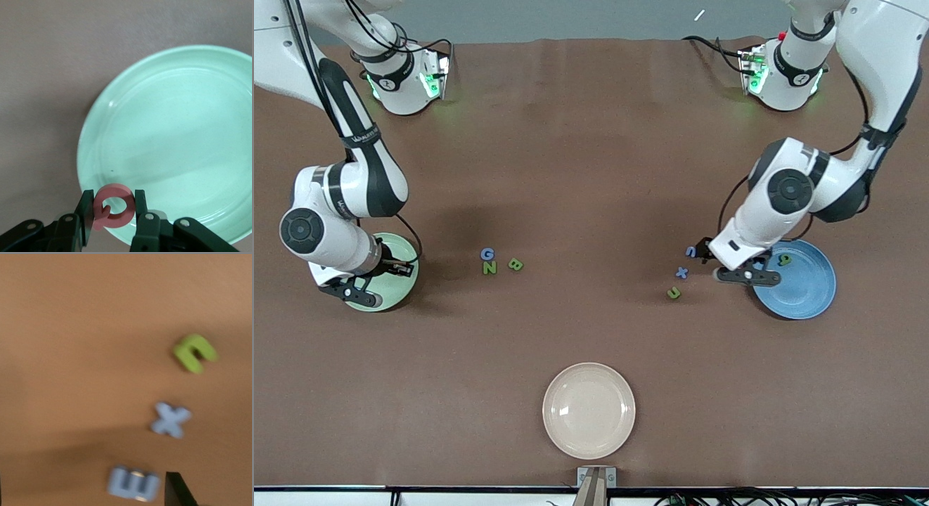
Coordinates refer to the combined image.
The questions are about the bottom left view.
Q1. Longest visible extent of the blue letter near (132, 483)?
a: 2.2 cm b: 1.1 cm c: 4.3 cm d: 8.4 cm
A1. c

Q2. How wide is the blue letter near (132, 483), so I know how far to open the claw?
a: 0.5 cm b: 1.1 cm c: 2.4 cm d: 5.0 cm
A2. c

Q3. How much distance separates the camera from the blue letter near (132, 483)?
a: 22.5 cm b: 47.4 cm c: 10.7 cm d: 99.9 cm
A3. a

